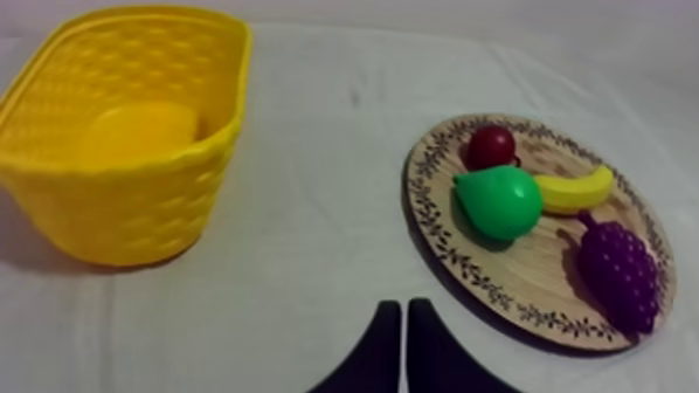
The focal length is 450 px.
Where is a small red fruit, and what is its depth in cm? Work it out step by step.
Location: (491, 146)
Opposite edges: (468, 147), (514, 147)
Size in the image = 514 - 468 = 46 px
Real size: about 5.0 cm
Depth = focal length * real size / size in the image = 450 * 5.0 / 46 = 48.9 cm
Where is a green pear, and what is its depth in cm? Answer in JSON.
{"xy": [502, 201], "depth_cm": 37.7}
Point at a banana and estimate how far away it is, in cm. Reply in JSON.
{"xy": [576, 187], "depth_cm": 44.7}
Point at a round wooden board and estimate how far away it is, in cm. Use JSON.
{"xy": [551, 316], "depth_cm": 36.0}
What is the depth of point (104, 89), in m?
0.376
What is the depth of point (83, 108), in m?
0.360
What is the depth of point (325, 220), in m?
0.383
